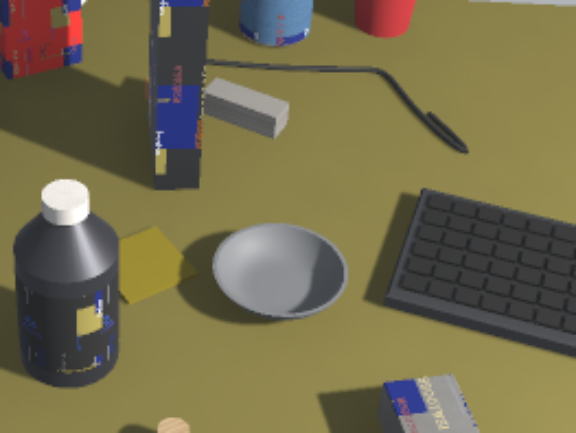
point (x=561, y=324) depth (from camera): 977mm.
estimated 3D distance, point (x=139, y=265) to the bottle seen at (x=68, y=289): 156mm.
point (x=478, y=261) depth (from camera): 1015mm.
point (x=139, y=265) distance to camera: 998mm.
